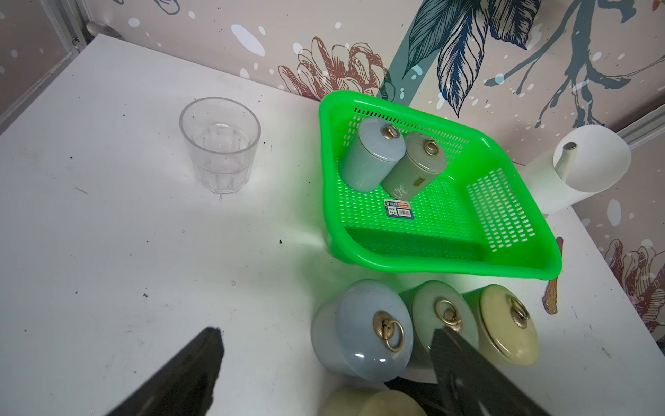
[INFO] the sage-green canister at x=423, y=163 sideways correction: Right: 13.6 centimetres
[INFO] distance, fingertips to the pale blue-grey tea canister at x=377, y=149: 26.0 centimetres
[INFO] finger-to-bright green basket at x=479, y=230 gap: 43.4 centimetres
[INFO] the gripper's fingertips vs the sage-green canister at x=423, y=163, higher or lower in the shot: Lower
